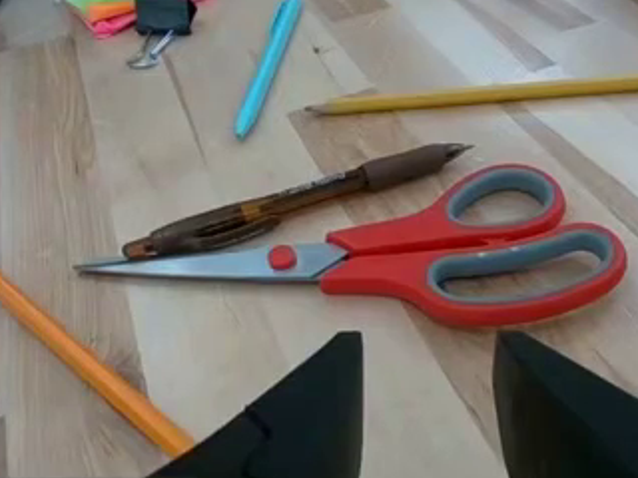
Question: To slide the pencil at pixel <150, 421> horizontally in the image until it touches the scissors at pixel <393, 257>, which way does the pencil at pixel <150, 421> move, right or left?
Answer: right

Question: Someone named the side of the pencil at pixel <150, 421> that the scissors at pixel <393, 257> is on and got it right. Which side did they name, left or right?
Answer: right

